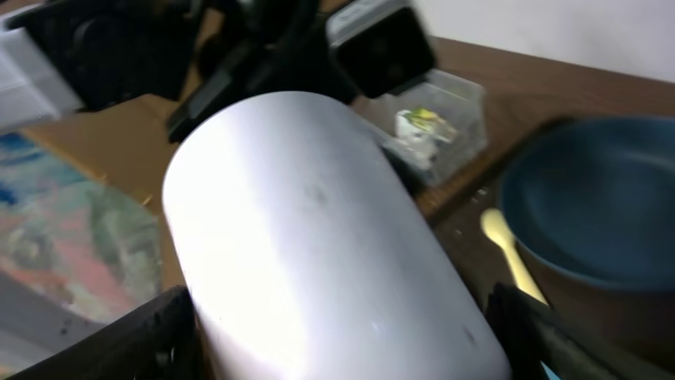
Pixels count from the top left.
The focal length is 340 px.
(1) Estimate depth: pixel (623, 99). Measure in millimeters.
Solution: Around 436 millimeters.
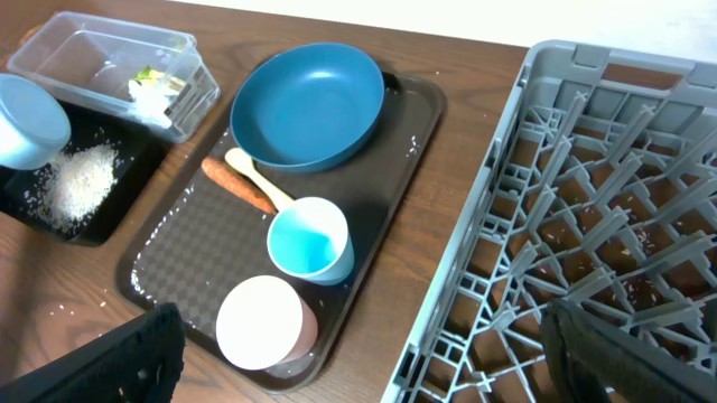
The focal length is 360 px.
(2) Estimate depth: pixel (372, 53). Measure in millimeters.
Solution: Around 542 millimeters.
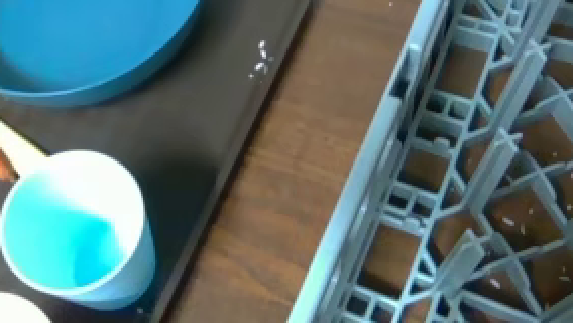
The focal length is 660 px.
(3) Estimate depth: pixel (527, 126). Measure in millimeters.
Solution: Around 422 millimeters.
